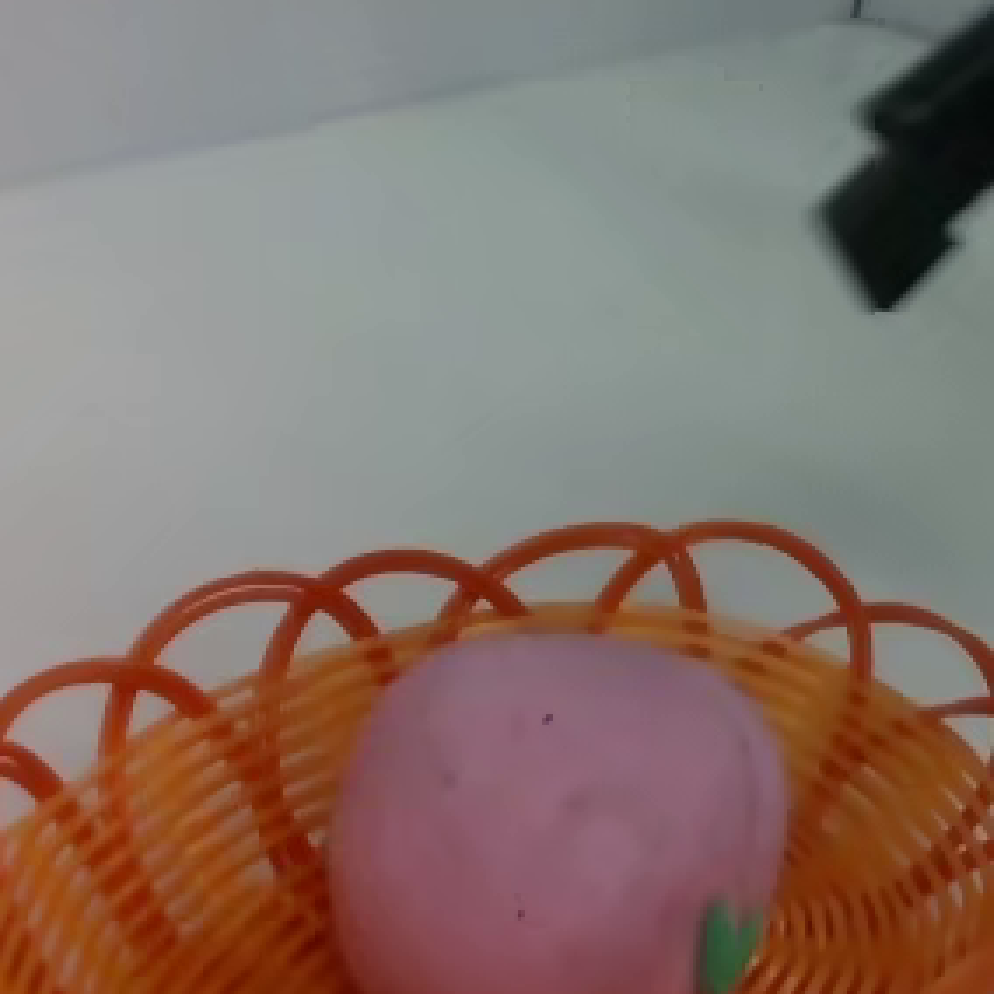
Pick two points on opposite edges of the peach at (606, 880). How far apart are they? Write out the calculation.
True span: about 5.8 cm
Edge pixels: (332, 812), (767, 921)
Span in the image = sqrt((767 - 332)^2 + (921 - 812)^2) = 448 px
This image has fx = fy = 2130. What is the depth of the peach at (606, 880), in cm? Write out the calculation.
Distance from the camera = focal length * true span / span in the image = 2130 * 5.8 / 448 = 27.6 cm
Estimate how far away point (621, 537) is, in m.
0.337
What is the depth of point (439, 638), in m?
0.311
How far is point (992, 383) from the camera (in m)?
0.557
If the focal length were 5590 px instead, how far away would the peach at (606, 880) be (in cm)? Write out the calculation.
Distance from the camera = focal length * true span / span in the image = 5590 * 5.8 / 448 = 72.4 cm
